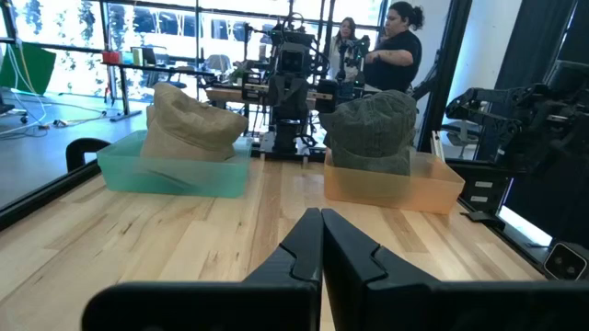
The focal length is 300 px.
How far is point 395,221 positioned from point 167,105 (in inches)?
17.69

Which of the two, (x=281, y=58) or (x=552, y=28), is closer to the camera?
(x=281, y=58)

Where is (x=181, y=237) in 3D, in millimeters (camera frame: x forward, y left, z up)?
(408, 158, -95)

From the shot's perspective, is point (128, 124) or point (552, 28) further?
point (128, 124)

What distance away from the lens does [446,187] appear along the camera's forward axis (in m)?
0.54

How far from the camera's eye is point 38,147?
9.208 ft

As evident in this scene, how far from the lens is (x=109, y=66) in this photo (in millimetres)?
3832

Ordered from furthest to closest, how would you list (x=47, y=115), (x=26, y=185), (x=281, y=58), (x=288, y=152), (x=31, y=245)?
1. (x=47, y=115)
2. (x=26, y=185)
3. (x=288, y=152)
4. (x=281, y=58)
5. (x=31, y=245)

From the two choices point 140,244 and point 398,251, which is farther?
point 398,251

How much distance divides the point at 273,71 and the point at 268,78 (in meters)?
0.02

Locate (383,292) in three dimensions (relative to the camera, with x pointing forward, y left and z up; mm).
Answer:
(52, -15, -22)

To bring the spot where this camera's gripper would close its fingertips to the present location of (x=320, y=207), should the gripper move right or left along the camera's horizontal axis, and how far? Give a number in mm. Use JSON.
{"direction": "right", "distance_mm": 33}

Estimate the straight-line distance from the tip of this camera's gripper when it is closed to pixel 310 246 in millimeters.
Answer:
37

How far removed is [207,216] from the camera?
0.47 metres

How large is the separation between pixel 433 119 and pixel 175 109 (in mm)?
596

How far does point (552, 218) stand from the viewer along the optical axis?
2253 millimetres

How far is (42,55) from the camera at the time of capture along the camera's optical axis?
3520mm

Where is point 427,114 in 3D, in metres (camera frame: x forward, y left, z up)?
(0.742, -0.327, 0.135)

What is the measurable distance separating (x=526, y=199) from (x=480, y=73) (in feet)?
4.31

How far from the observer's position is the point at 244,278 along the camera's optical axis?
1.140 feet

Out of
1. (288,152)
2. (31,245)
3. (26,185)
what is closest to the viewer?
(31,245)

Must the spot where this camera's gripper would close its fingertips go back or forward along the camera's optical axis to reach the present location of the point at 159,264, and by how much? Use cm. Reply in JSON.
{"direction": "forward", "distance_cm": 24.5}

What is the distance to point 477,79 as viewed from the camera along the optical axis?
3.04m

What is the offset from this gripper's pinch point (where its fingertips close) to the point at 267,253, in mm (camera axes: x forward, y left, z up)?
(286, 49, -94)

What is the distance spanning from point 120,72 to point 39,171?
217.2 cm

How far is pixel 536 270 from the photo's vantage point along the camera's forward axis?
16.25 inches

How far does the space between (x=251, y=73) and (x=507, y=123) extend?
654 millimetres
